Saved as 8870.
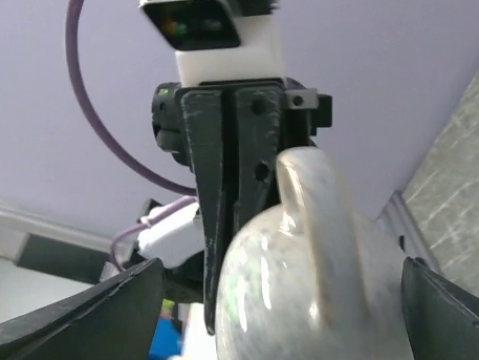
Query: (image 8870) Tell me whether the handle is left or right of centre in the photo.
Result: Right.
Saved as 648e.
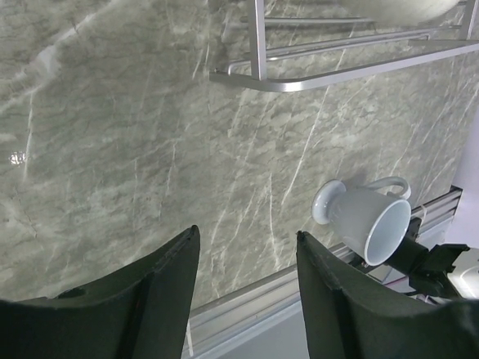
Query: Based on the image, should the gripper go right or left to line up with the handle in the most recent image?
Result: Right.
